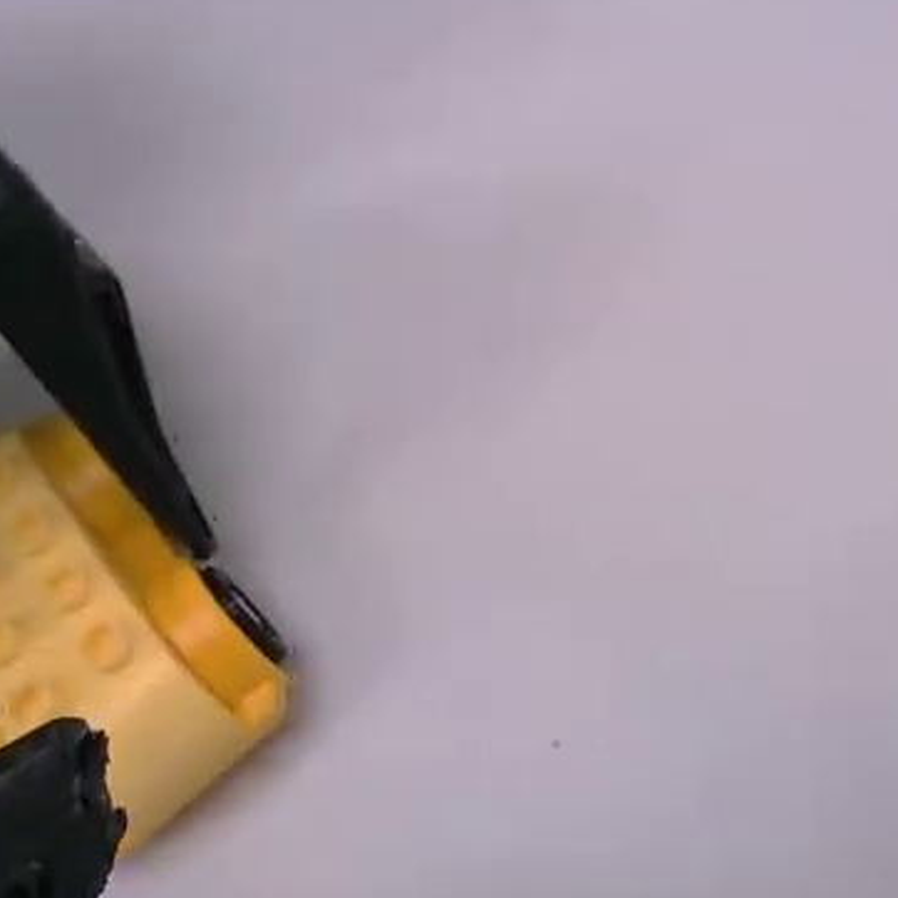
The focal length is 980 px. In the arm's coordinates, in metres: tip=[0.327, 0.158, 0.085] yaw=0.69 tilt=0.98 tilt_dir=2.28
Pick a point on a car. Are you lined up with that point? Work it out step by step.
Car: at (78, 638)
Spot straight below the gripper: (600, 879)
Offset right in the picture ≈ -0.102 m
Offset up in the picture ≈ 0.041 m
Picture right, in the arm's axes = (cos(yaw), sin(yaw)) = (cos(0.69), sin(0.69)) = (0.771, 0.637)
Picture up, in the arm's axes = (-sin(yaw), cos(yaw)) = (-0.637, 0.771)
Move = offset right × picture right + offset up × picture up = -0.102 × (0.771, 0.637) + 0.041 × (-0.637, 0.771) = (-0.105, -0.033) m
Goal = tip + move = (0.327, 0.158) + (-0.105, -0.033) = (0.222, 0.125) m
Distance to move = √((-0.105)² + (-0.033)²) = 0.110 m
Lined up (within 0.02 m)? 0.110 ≥ 0.02, so no
